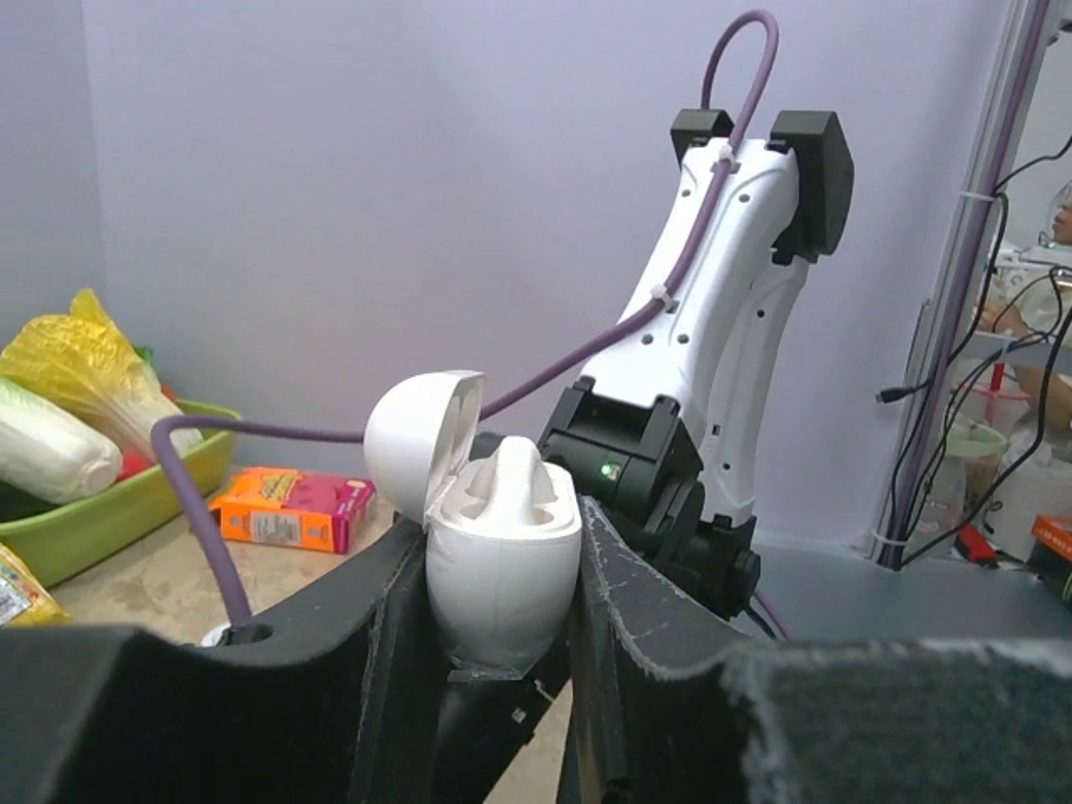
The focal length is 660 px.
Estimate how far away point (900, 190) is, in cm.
68.0
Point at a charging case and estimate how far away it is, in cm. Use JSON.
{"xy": [499, 515], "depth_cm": 10.2}
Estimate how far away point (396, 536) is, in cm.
11.4
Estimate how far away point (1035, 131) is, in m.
0.67
